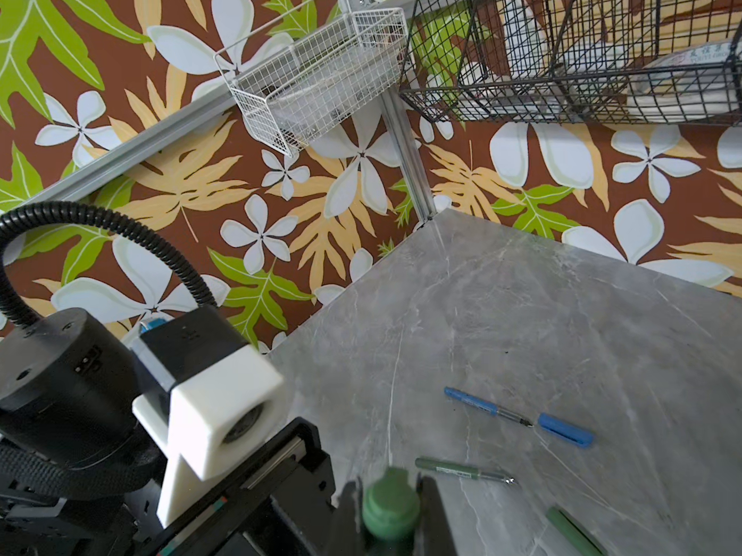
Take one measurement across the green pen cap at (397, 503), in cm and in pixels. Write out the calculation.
True span ≈ 1.2 cm
Opposite edges: (362, 502), (419, 505)
Span in pixels = sqrt((419 - 362)^2 + (505 - 502)^2) = 57 px
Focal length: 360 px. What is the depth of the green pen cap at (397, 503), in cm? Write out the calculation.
Distance from the camera = focal length * true span / span in pixels = 360 * 1.2 / 57 = 7.6 cm
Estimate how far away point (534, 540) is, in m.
0.36
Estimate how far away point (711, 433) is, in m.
0.36
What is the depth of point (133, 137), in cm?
53.7
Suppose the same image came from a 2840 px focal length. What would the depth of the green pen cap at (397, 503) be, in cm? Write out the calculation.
Distance from the camera = focal length * true span / span in pixels = 2840 * 1.2 / 57 = 59.8 cm
